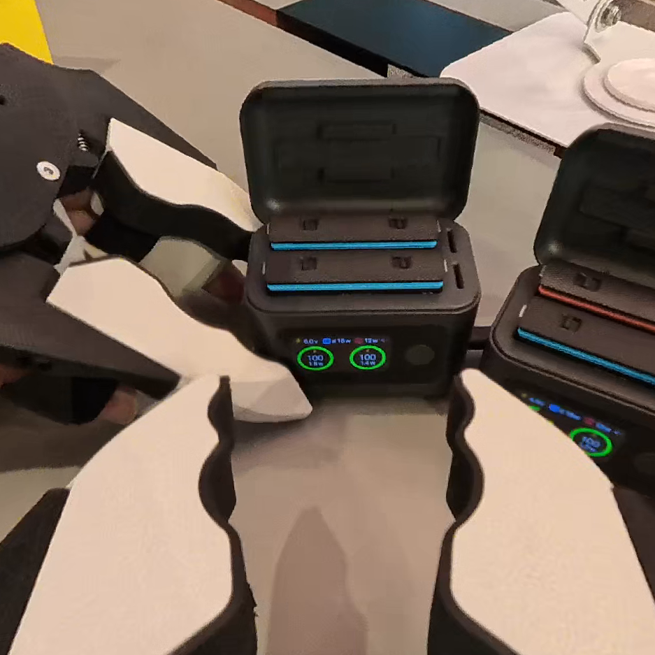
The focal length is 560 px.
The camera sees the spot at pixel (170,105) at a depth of 378 millimetres.
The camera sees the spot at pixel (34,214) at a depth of 156 millimetres.
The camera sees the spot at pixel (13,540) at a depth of 79 millimetres.
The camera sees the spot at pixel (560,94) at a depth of 368 millimetres.
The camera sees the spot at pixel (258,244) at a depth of 202 millimetres.
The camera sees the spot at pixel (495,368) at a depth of 166 millimetres.
